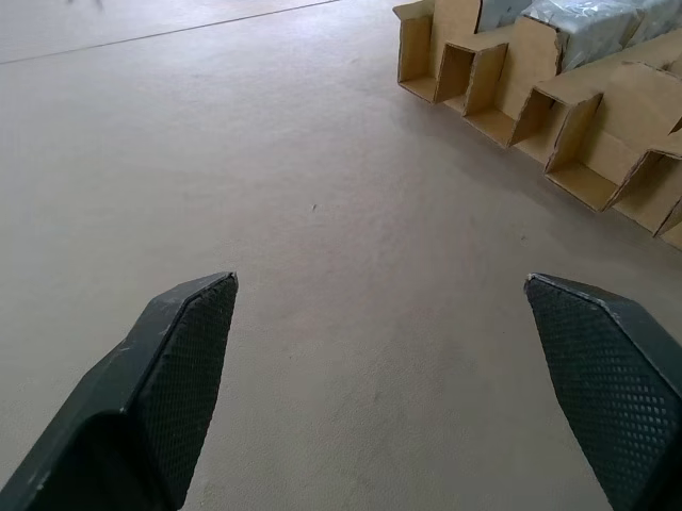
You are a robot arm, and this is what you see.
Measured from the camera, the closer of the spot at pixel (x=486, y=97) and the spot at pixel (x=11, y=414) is the spot at pixel (x=11, y=414).
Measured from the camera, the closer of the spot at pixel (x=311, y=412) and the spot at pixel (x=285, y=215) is the spot at pixel (x=311, y=412).
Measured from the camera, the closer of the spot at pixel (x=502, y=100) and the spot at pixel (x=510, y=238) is the spot at pixel (x=510, y=238).
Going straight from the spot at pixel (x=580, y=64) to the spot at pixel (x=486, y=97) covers 4.0 cm.
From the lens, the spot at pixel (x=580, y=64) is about 17.6 cm away.
